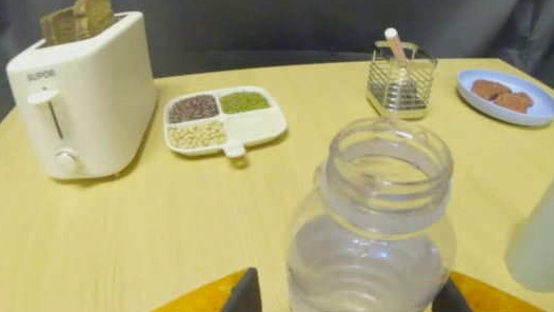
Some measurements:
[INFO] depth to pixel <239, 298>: 12.5 centimeters.
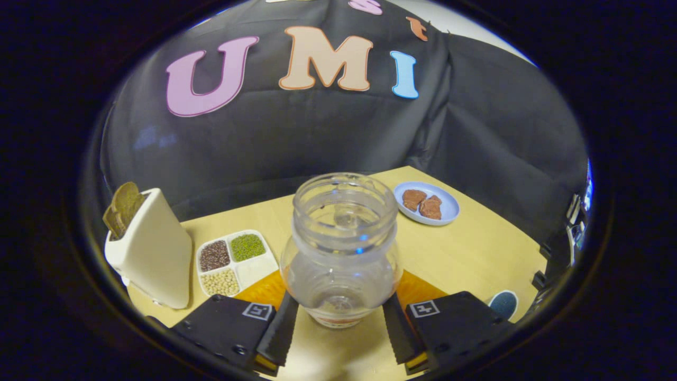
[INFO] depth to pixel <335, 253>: 7.4 centimeters.
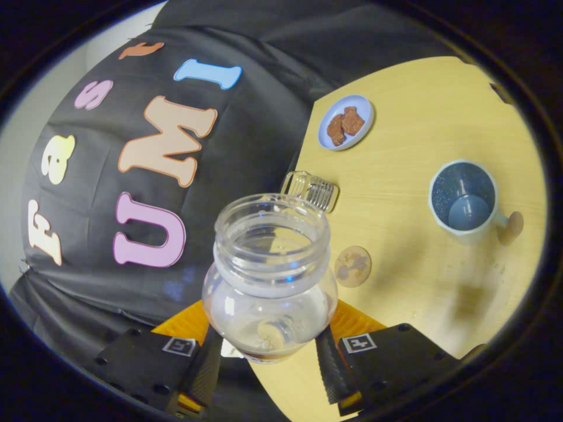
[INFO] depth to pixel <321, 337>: 8.2 centimeters.
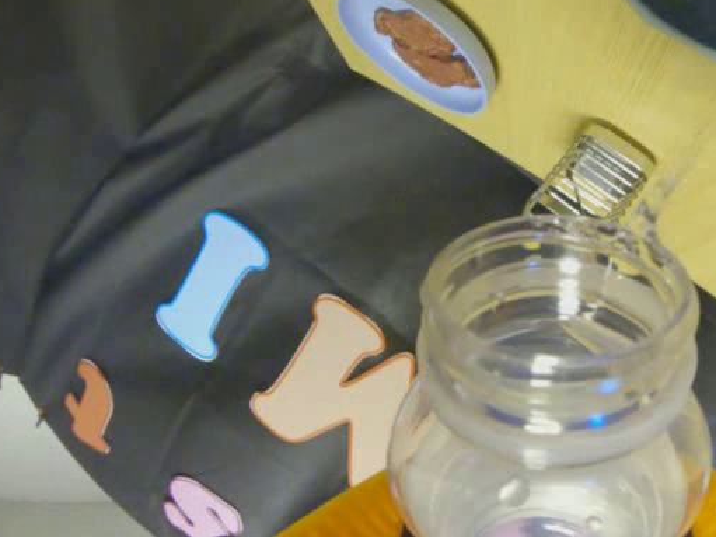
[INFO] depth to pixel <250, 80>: 86.3 centimeters.
